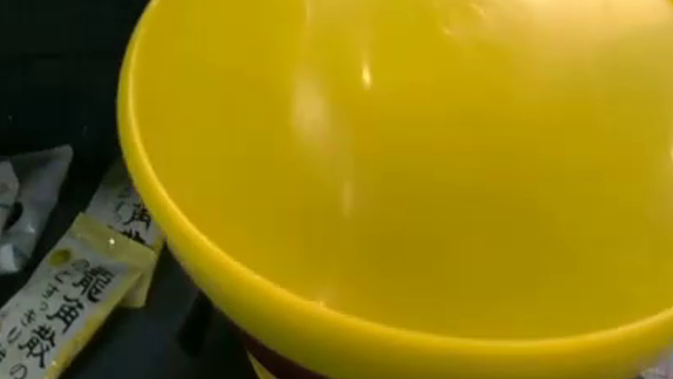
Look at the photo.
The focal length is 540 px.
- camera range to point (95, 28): 21 in
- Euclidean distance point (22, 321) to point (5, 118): 11 in
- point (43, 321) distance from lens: 21 in
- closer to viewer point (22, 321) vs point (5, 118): point (22, 321)
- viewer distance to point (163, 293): 21 in
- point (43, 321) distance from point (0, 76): 12 in
